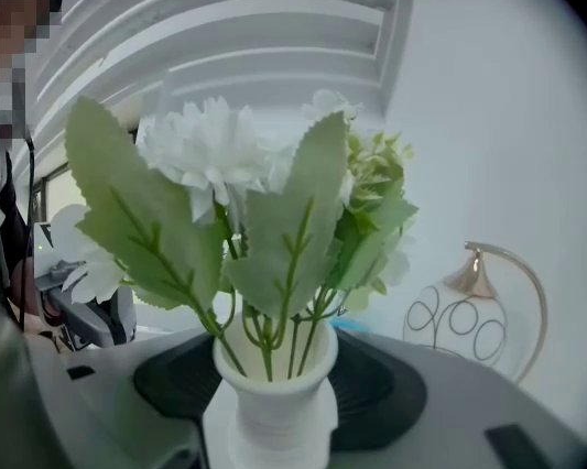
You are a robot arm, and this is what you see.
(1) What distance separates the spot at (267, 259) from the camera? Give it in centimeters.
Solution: approximately 6 cm
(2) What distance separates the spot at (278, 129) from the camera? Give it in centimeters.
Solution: approximately 56 cm
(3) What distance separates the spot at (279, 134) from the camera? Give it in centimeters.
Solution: approximately 57 cm
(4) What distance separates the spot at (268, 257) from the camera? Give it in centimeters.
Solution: approximately 6 cm
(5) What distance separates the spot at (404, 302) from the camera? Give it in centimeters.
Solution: approximately 39 cm
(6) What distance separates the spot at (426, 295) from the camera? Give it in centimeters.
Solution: approximately 17 cm
